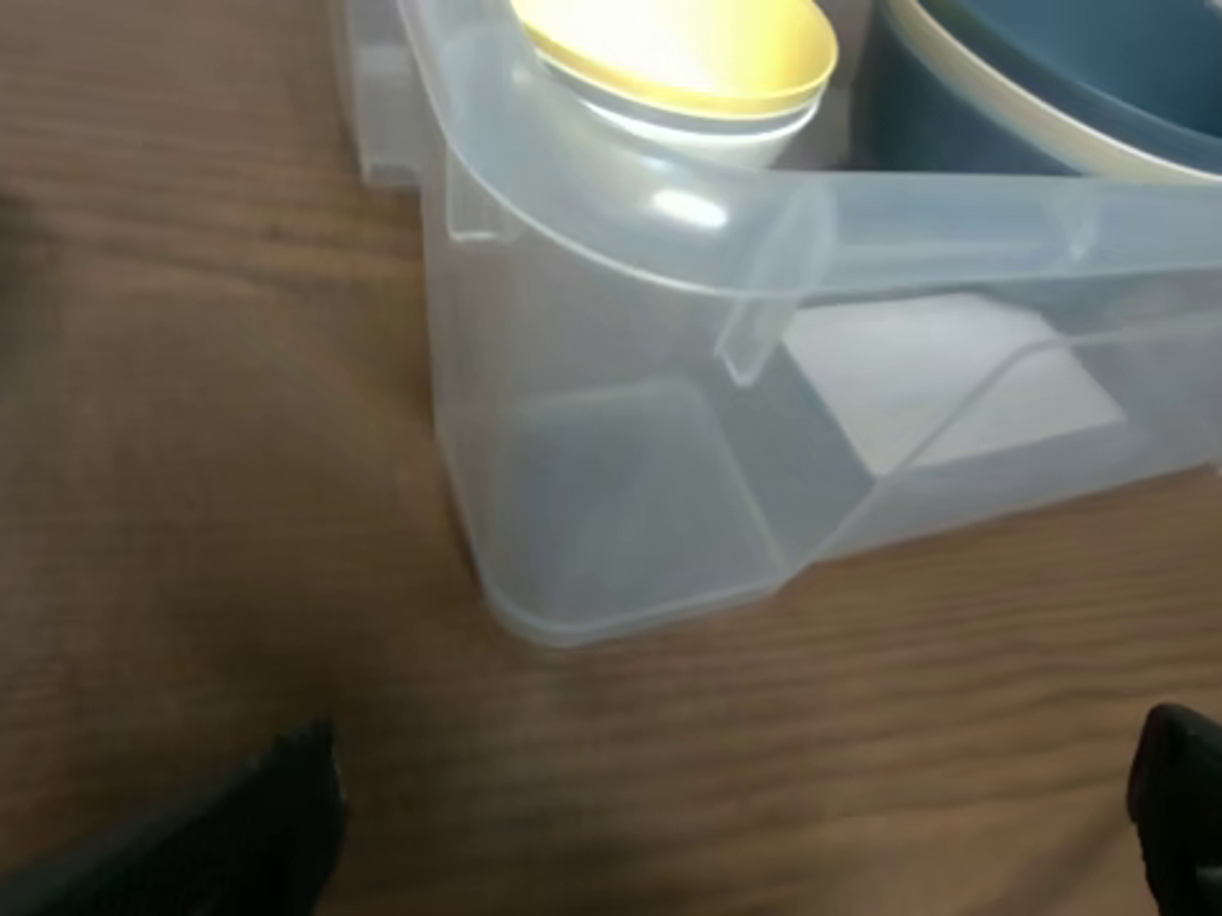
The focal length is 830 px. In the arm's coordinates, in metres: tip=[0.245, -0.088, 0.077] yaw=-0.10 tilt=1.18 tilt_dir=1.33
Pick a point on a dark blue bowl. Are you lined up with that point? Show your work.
Dark blue bowl: at (1154, 67)
Going straight down, the gripper lands at: (566, 913)
Gap right in the image ≈ 0.200 m
Gap up in the image ≈ 0.329 m
Image right, in the arm's axes = (cos(yaw), sin(yaw)) = (cos(-0.10), sin(-0.10)) = (0.995, -0.100)
Image up, in the arm's axes = (-sin(yaw), cos(yaw)) = (0.100, 0.995)
Move = gap right × image right + gap up × image up = 0.200 × (0.995, -0.100) + 0.329 × (0.100, 0.995) = (0.232, 0.307) m
Goal = tip + move = (0.245, -0.088) + (0.232, 0.307) = (0.477, 0.219) m
Distance to move = √(0.232² + 0.307²) = 0.385 m
Lined up (within 0.02 m)? 0.385 ≥ 0.02, so no
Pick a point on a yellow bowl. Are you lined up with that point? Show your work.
Yellow bowl: at (718, 59)
Going straight down, the gripper lands at: (566, 913)
Gap right in the image ≈ 0.013 m
Gap up in the image ≈ 0.279 m
Image right, in the arm's axes = (cos(yaw), sin(yaw)) = (cos(-0.10), sin(-0.10)) = (0.995, -0.100)
Image up, in the arm's axes = (-sin(yaw), cos(yaw)) = (0.100, 0.995)
Move = gap right × image right + gap up × image up = 0.013 × (0.995, -0.100) + 0.279 × (0.100, 0.995) = (0.041, 0.276) m
Goal = tip + move = (0.245, -0.088) + (0.041, 0.276) = (0.286, 0.188) m
Distance to move = √(0.041² + 0.276²) = 0.279 m
Lined up (within 0.02 m)? 0.279 ≥ 0.02, so no
